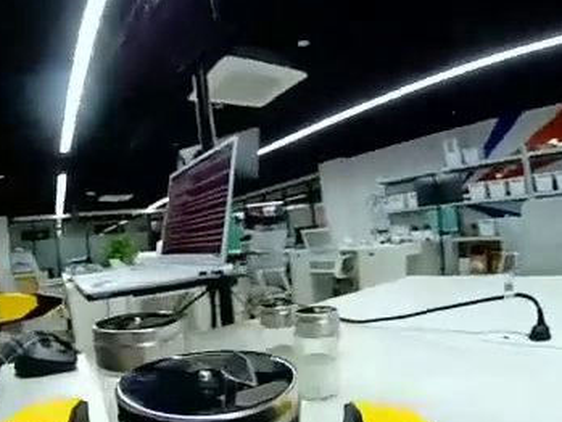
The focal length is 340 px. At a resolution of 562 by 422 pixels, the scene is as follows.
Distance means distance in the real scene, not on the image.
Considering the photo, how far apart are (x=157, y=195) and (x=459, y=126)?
16.677 ft

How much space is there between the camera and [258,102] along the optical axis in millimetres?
3748

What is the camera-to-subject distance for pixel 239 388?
0.273 ft

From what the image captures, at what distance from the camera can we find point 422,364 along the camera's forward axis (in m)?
0.356

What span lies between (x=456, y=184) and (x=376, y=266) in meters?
1.503

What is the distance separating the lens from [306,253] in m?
4.013

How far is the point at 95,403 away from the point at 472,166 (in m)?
5.551

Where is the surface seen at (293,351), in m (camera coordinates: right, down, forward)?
(0.016, 0.140, 0.320)

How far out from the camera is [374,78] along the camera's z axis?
3679mm

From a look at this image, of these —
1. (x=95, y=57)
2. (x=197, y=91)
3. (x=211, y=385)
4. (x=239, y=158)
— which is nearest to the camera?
(x=211, y=385)

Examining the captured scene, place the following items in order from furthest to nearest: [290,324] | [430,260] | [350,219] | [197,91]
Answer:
1. [350,219]
2. [430,260]
3. [197,91]
4. [290,324]

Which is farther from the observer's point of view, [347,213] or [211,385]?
[347,213]

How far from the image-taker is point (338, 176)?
5.791 meters

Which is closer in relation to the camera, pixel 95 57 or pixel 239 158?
pixel 239 158

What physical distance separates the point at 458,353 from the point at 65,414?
439 millimetres

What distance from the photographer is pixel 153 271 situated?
0.643m

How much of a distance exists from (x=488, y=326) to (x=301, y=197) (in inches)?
217.46

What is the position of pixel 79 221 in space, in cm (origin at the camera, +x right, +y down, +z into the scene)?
(-306.3, 10.0, 453.4)

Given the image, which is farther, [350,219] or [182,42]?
[350,219]

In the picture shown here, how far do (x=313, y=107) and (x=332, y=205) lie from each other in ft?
6.555

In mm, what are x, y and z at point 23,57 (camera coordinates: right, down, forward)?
(-2157, -1477, 2123)

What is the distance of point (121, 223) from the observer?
15.596 ft

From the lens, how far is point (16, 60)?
2.113 m
